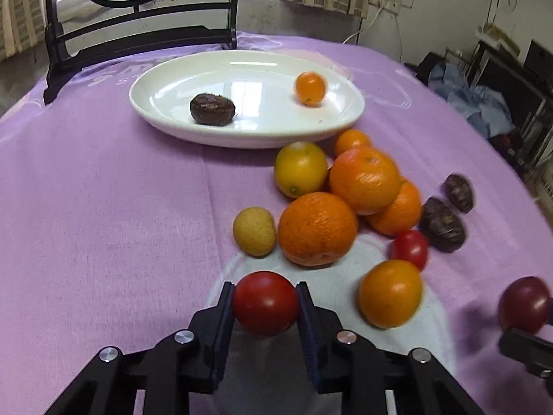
Q1. Does sliding the white oval plate at (257, 79) across to the small orange fruit at (319, 227) bring it closer to the camera or take it farther from the camera? Return JSON.
A1. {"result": "closer"}

Q2. To end up at the white oval plate at (257, 79), does the dark wrinkled fruit at (210, 109) have to move farther from the camera or closer to it? Return JSON.
A2. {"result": "farther"}

Q3. Answer up or down. In the frame, which way is the small orange fruit at (319, 227) from the dark wrinkled fruit at (210, 109)? Return JSON.
A3. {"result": "down"}

Q4. To get to the white oval plate at (257, 79), what vertical direction in the photo does the small orange fruit at (319, 227) need to move in? Return JSON.
A4. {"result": "up"}

Q5. relative to the camera, is the yellow-green fruit at (255, 236) farther or closer than the white oval plate at (257, 79)? Return JSON.
A5. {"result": "closer"}

